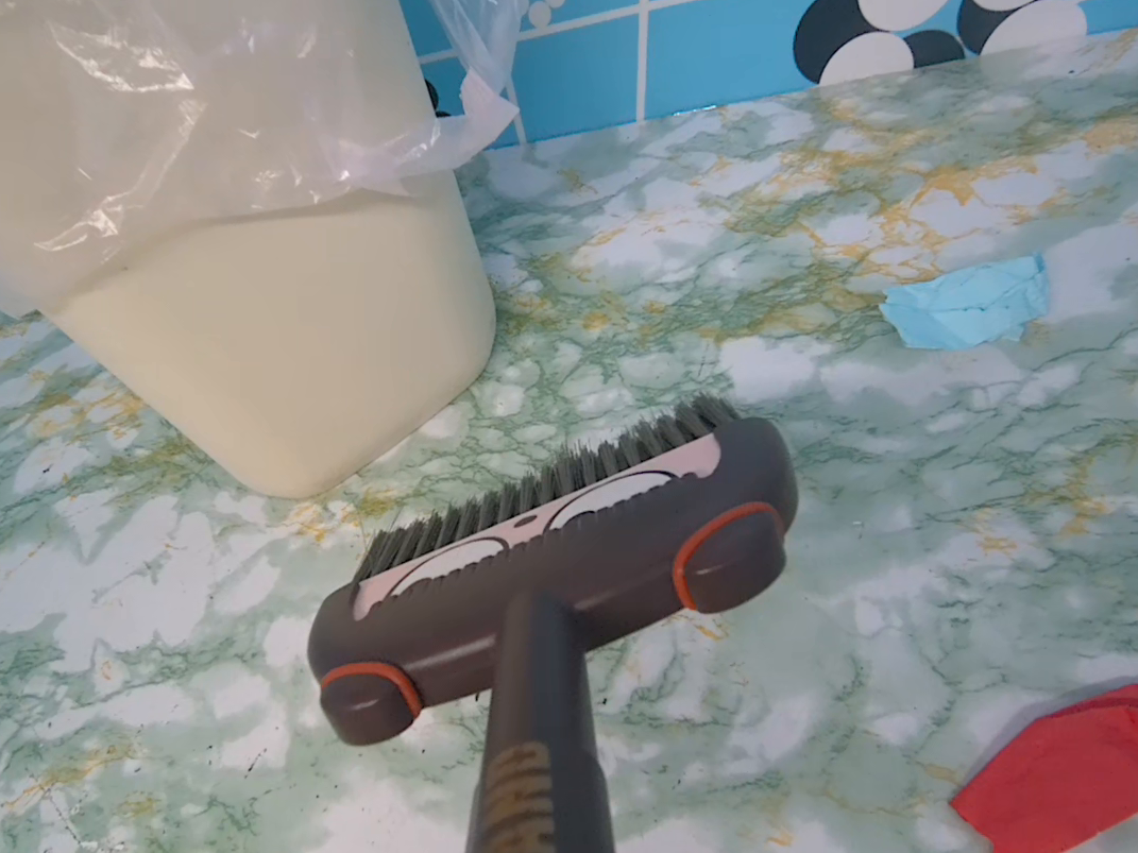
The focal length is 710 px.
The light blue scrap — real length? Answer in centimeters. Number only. 7.2
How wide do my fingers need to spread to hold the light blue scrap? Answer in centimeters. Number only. 3.6
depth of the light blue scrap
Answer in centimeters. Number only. 33.8
